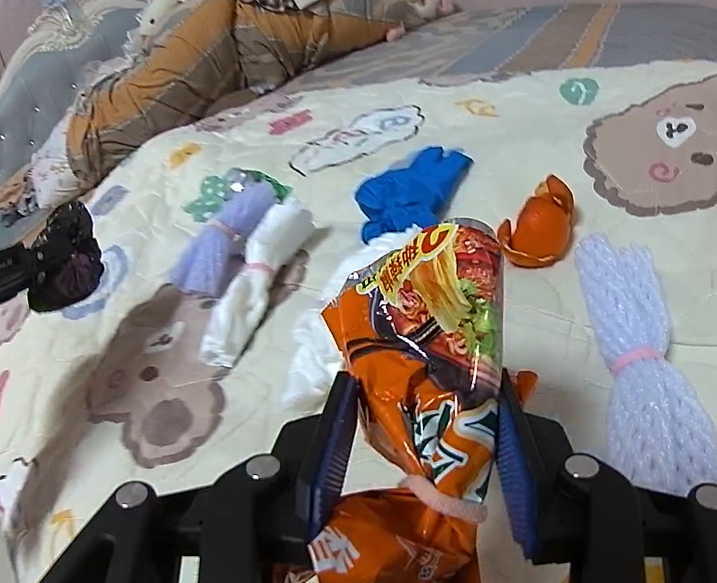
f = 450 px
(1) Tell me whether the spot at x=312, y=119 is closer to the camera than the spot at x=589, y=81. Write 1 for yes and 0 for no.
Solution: 0
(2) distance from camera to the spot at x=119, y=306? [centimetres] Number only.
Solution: 42.7
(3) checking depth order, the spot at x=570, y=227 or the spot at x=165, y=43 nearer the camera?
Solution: spot at x=570, y=227
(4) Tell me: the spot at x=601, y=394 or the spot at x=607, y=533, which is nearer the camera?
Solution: spot at x=607, y=533
